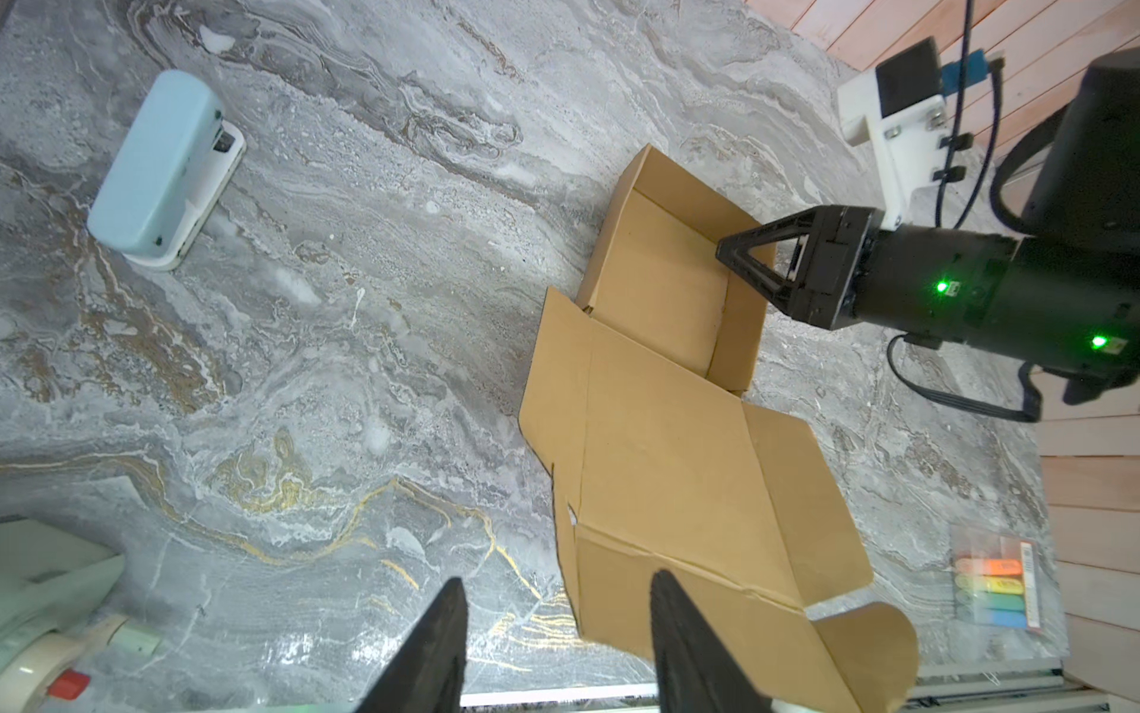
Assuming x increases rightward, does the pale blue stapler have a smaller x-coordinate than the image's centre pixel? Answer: yes
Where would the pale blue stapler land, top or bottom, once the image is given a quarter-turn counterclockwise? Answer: bottom
